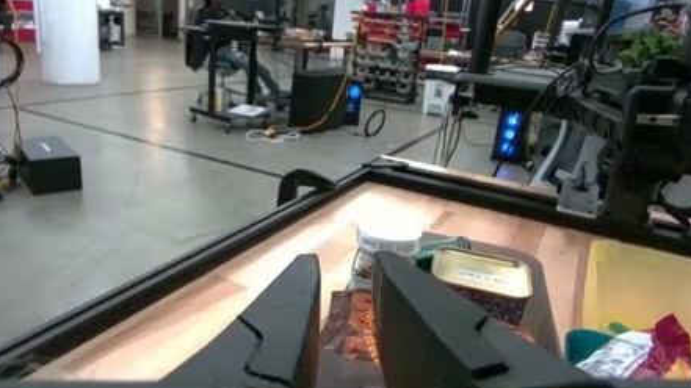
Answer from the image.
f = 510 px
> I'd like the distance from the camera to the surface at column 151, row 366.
35.1 centimetres
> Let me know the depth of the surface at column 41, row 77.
543.0 centimetres
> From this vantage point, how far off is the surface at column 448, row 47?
565.5 centimetres
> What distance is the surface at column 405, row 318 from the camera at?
8.3 centimetres
